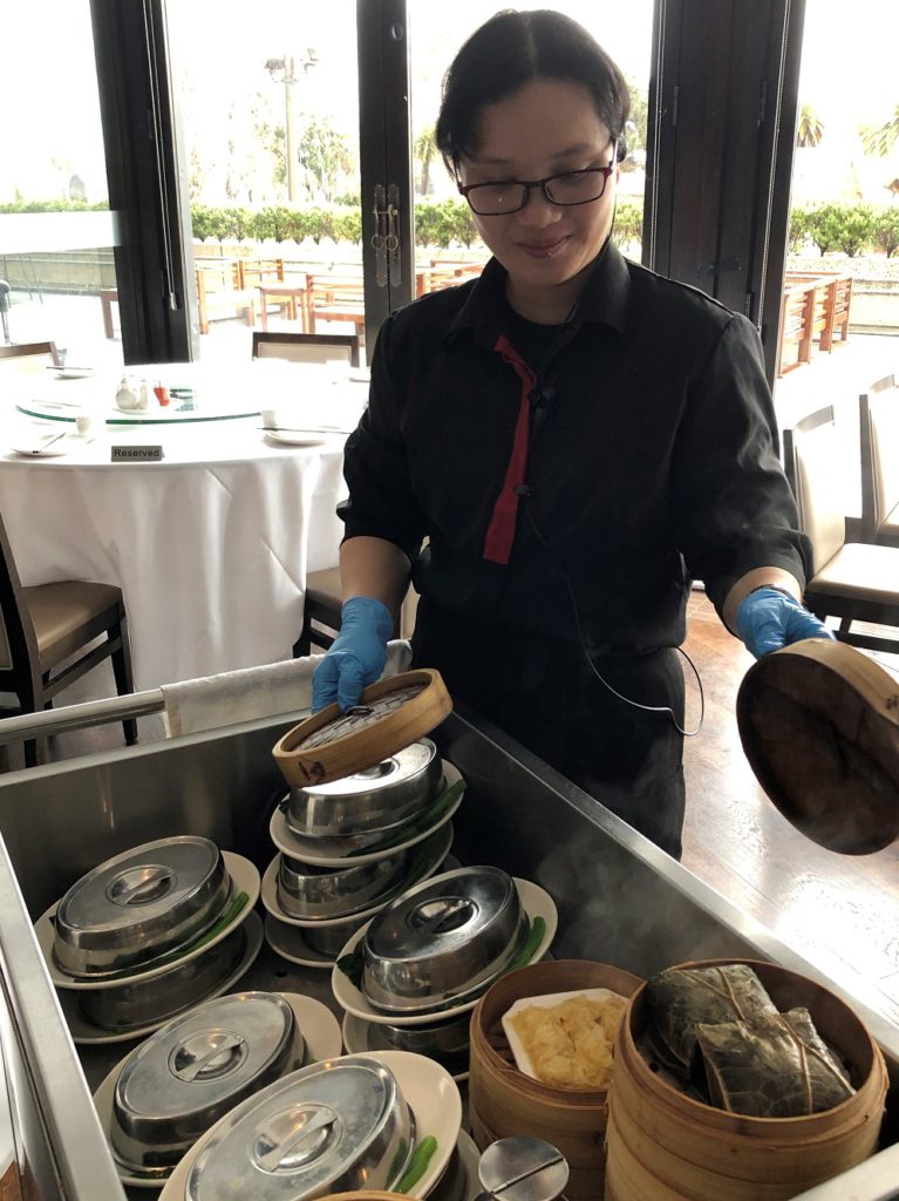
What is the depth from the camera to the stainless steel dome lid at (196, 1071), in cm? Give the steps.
Opposite edges: (112, 1148), (291, 1005)
Physical span across the view ≈ 16.7 cm
Span in pixels = √((291 − 112)² + (1148 − 1005)²) = 229 px
Focal length ≈ 1050 px
Distance = focal length × physical span ÷ span in pixels = 1050 × 16.7 ÷ 229 = 76.6 cm
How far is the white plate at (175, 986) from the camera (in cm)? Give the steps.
Opposite edges: (66, 1021), (263, 945)
Physical span across the view ≈ 18.4 cm
Span in pixels = √((263 − 66)² + (1021 − 945)²) = 211 px
Distance = focal length × physical span ÷ span in pixels = 1050 × 18.4 ÷ 211 = 91.6 cm
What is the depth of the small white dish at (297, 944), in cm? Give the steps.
Opposite edges: (263, 922), (344, 945)
Physical span across the view ≈ 7.9 cm
Span in pixels = √((344 − 263)² + (945 − 922)²) = 84 px
Distance = focal length × physical span ÷ span in pixels = 1050 × 7.9 ÷ 84 = 98.8 cm
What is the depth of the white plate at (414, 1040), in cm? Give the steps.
Opposite edges: (344, 1048), (469, 1048)
Physical span across the view ≈ 10.1 cm
Span in pixels = 469 − 344 = 125 px
Distance = focal length × physical span ÷ span in pixels = 1050 × 10.1 ÷ 125 = 84.8 cm
